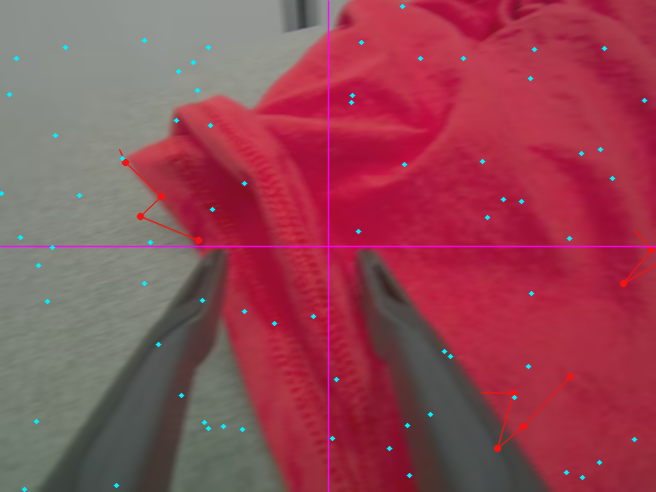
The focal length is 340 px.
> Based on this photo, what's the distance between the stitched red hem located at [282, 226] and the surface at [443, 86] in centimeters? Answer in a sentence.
The vector from the stitched red hem located at [282, 226] to the surface at [443, 86] has a length of 9.8 cm.
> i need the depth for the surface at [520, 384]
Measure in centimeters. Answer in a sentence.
The surface at [520, 384] appears at a camera distance of 10.1 cm.
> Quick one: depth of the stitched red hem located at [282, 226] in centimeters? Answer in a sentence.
The image puts the stitched red hem located at [282, 226] at a depth of 10.0 cm.
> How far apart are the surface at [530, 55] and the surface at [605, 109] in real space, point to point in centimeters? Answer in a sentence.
The vector from the surface at [530, 55] to the surface at [605, 109] has a length of 4.6 cm.
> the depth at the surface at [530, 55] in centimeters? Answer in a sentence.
From the lens, the surface at [530, 55] is about 17.0 cm away.
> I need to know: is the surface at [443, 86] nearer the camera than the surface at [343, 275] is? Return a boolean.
False
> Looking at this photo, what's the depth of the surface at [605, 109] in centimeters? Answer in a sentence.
From the lens, the surface at [605, 109] is about 14.9 cm away.
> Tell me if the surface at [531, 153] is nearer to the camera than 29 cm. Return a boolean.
True
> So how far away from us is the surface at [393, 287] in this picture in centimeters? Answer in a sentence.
From where the picture was taken, the surface at [393, 287] is about 9.1 cm away.
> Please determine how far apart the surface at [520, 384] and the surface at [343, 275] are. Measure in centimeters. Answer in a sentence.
A straight line from the surface at [520, 384] to the surface at [343, 275] would be 6.0 cm long.
